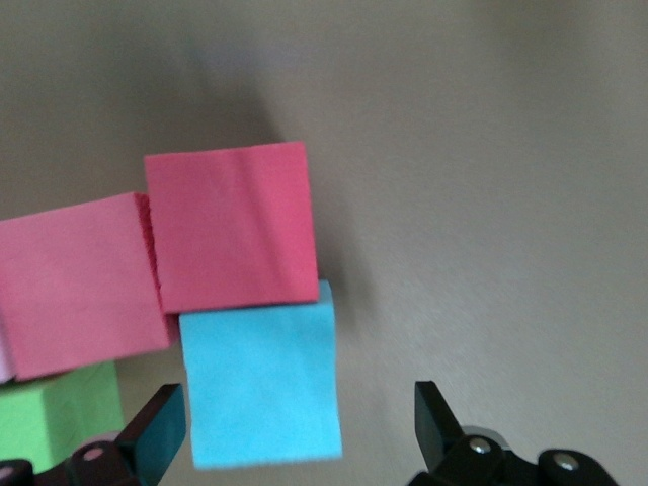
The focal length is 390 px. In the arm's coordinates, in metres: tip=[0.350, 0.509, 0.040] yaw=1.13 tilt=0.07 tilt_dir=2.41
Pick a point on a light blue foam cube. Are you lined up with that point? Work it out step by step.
Light blue foam cube: at (262, 385)
Where the gripper would land: (300, 387)
Error right in the picture ≈ -0.014 m
Error up in the picture ≈ 0.007 m
Picture right, in the arm's axes = (cos(yaw), sin(yaw)) = (cos(1.13), sin(1.13)) = (0.427, 0.904)
Picture up, in the arm's axes = (-sin(yaw), cos(yaw)) = (-0.904, 0.427)
Move = error right × picture right + error up × picture up = -0.014 × (0.427, 0.904) + 0.007 × (-0.904, 0.427) = (-0.012, -0.010) m
New position = tip + move = (0.350, 0.509) + (-0.012, -0.010) = (0.338, 0.499) m
Length of the move = √((-0.012)² + (-0.010)²) = 0.016 m
Lined up (within 0.02 m)? 0.016 < 0.02, so yes
